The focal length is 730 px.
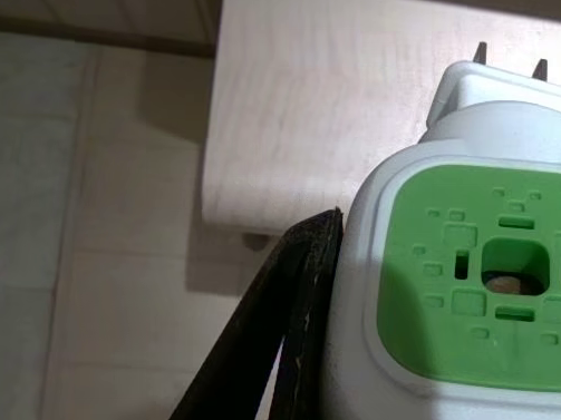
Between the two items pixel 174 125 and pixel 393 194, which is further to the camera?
pixel 174 125

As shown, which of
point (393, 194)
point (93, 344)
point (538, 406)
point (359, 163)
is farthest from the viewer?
point (93, 344)

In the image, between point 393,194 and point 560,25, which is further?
point 560,25

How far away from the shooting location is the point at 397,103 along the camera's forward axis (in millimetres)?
632

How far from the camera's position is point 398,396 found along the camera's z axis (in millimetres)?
88

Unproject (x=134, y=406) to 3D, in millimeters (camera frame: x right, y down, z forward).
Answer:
(-257, 356, 1365)

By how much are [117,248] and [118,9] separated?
41.6cm

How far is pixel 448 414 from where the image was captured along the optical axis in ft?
0.28

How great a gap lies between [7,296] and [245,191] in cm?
91.7

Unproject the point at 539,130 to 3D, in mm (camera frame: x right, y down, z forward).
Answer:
(44, -14, 120)

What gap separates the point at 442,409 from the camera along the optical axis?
0.282ft

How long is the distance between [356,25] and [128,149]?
2.807 feet

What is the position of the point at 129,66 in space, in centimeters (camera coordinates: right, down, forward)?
(-26.8, -26.3, 145.5)

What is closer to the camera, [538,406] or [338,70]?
[538,406]

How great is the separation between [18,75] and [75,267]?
36.8 centimetres

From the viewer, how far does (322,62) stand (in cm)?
63.9

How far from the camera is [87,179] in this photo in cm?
142.7

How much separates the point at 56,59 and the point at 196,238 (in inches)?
16.47

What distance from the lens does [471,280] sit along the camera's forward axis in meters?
0.10

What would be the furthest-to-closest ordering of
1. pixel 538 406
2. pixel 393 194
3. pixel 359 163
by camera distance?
pixel 359 163 → pixel 393 194 → pixel 538 406

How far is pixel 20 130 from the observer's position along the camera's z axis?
144.7cm

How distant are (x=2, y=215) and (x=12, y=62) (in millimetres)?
281

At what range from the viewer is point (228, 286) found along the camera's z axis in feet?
4.52
